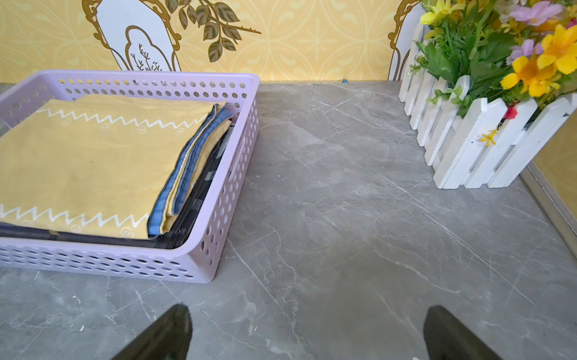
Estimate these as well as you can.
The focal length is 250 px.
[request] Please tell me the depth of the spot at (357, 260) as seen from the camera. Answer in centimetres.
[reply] Around 27.1 cm.
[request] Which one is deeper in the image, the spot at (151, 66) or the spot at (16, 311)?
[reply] The spot at (151, 66).
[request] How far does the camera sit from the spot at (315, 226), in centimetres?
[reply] Around 29.7 cm.
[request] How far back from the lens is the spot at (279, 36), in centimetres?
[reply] Around 47.2 cm.
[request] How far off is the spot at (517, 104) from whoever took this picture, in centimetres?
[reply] Around 22.3 cm.
